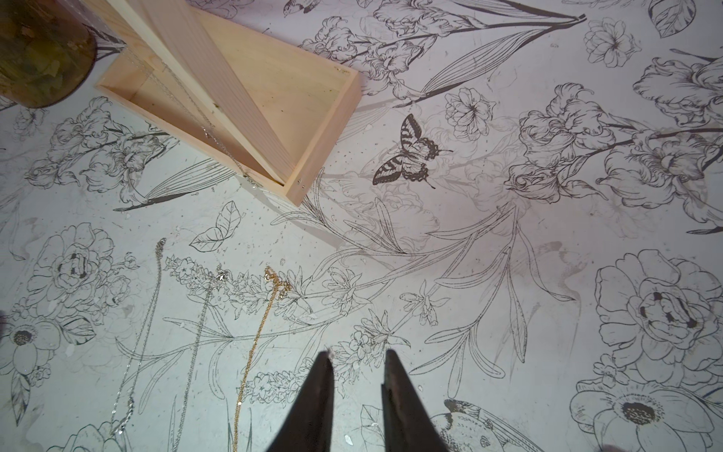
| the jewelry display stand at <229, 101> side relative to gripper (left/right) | Left. |
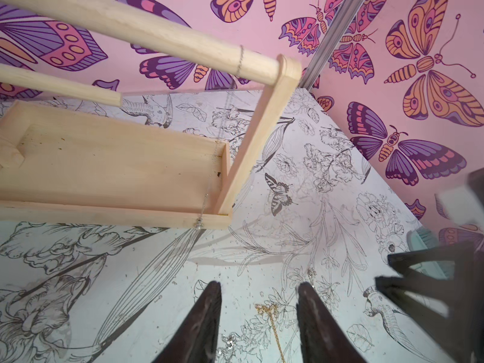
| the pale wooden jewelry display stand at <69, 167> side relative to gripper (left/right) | Left. |
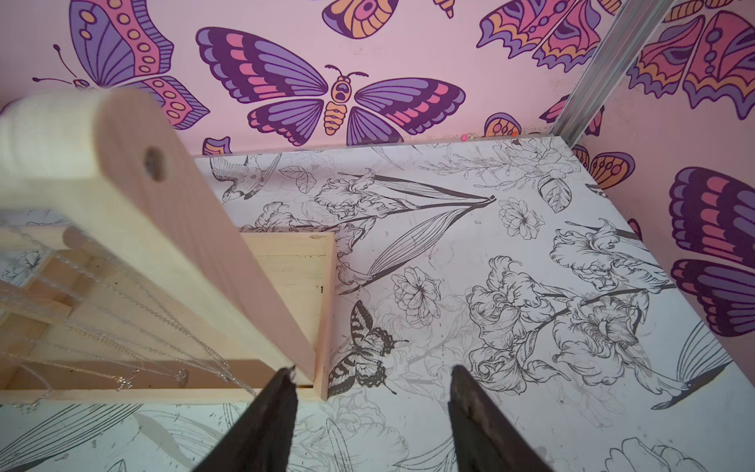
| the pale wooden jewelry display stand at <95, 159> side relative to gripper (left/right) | Left. |
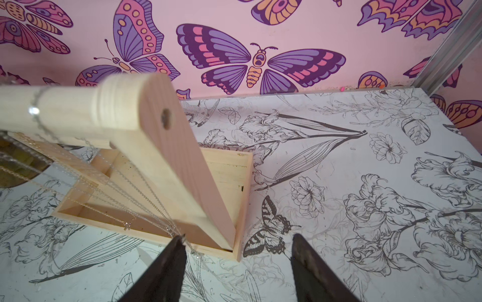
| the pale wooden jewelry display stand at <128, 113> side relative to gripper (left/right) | Left. |
